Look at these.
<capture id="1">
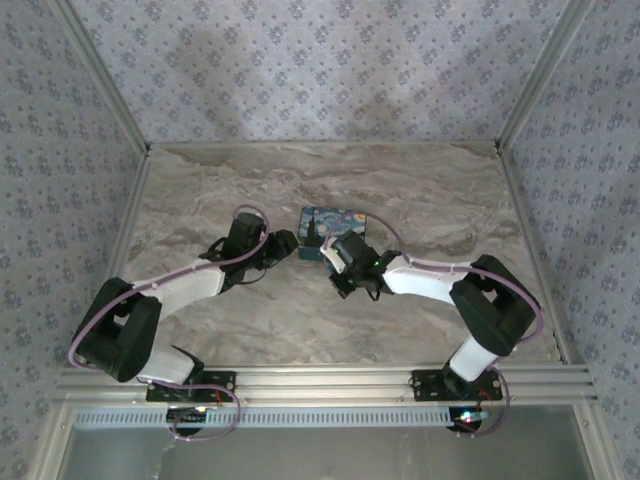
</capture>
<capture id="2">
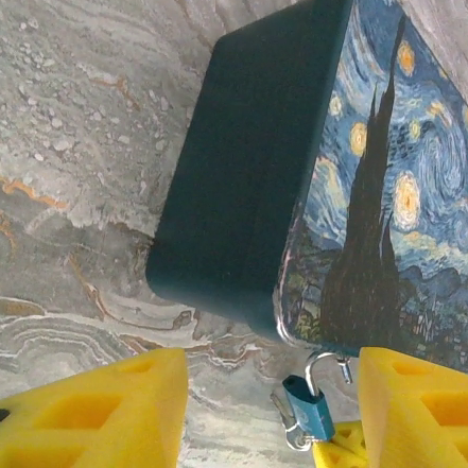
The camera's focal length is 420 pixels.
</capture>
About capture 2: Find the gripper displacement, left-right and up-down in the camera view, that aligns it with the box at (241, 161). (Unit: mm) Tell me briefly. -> Go 11 mm left and 26 mm up.
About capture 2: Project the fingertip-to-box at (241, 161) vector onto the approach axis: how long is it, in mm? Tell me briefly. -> Around 68 mm forward.
